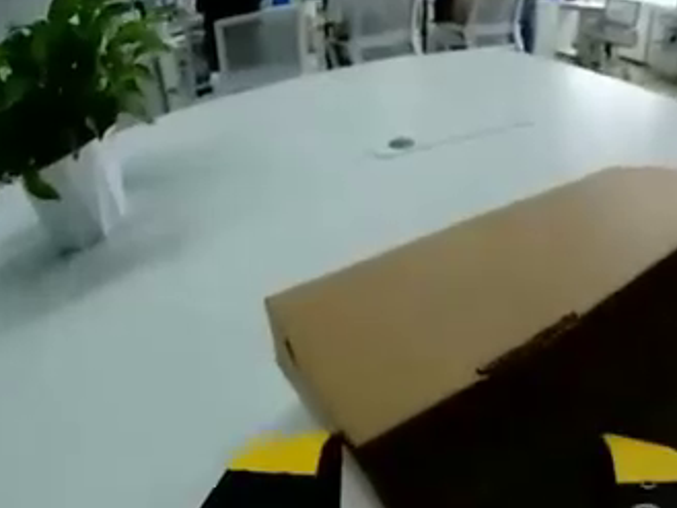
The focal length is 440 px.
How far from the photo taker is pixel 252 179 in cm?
60.0

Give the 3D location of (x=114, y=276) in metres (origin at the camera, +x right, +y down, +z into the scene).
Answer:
(-0.268, 0.028, 0.463)

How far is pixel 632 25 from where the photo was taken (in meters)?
3.13

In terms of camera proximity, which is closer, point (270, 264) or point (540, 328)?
point (540, 328)

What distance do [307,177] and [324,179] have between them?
27 millimetres

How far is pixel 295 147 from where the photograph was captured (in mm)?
680

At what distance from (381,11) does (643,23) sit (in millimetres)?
3076

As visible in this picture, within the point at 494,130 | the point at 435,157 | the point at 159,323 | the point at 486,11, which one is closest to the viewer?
the point at 159,323

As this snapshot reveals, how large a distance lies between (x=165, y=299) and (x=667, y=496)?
0.43 meters

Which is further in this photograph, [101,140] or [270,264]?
[101,140]

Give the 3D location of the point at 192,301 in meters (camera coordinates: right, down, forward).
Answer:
(-0.144, 0.045, 0.406)

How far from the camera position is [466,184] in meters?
0.51

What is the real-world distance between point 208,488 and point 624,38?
15.566 ft

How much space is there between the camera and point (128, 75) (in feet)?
1.57

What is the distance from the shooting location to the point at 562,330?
118 millimetres

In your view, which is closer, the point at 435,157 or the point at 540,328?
the point at 540,328

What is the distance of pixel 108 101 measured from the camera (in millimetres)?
485

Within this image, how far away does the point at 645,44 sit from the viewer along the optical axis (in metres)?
3.29

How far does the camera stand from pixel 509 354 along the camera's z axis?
11.5 cm

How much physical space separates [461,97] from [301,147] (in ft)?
1.14

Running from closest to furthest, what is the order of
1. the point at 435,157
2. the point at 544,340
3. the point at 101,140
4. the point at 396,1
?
the point at 544,340 → the point at 101,140 → the point at 435,157 → the point at 396,1

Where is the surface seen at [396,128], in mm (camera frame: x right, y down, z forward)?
(89, -205, 688)

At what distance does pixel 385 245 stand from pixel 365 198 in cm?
10.0
